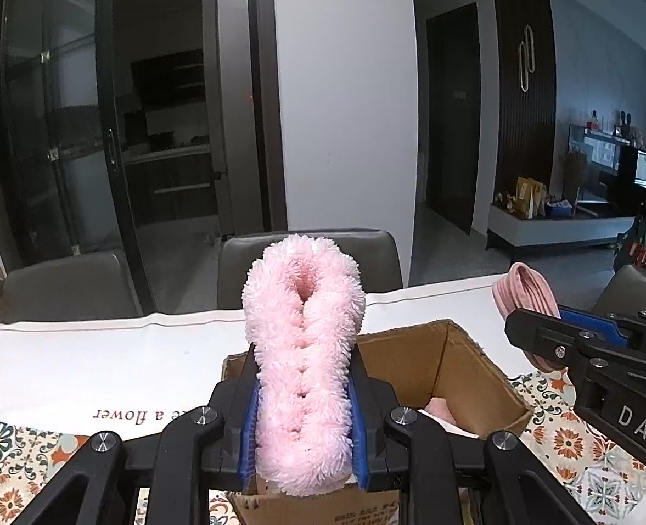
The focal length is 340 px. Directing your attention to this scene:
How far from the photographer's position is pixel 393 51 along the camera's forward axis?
1171 millimetres

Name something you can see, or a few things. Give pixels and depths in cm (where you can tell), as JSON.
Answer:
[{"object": "fluffy pink scrunchie-like band", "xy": [303, 355]}, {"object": "white cloth", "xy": [86, 365], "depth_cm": 45.4}]

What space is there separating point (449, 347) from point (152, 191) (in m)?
3.319

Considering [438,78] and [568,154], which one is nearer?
[568,154]

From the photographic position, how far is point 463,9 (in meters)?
2.108

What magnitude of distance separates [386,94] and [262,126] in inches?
20.72

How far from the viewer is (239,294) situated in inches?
25.45

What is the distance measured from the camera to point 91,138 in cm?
118.1

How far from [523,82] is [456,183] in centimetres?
121.7

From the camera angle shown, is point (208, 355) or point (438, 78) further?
point (438, 78)

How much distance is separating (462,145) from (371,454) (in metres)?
3.139

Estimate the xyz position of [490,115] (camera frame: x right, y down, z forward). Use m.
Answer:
(1.322, -1.139, 2.222)

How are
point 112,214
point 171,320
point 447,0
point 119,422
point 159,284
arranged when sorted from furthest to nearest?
point 447,0 → point 159,284 → point 112,214 → point 171,320 → point 119,422

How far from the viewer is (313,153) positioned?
1.311m

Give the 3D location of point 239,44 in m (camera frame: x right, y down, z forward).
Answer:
(-0.342, -0.929, 1.188)

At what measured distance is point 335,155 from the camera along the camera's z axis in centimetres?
132.9

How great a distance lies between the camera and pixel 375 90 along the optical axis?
1.234 m

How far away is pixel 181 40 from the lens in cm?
255.7
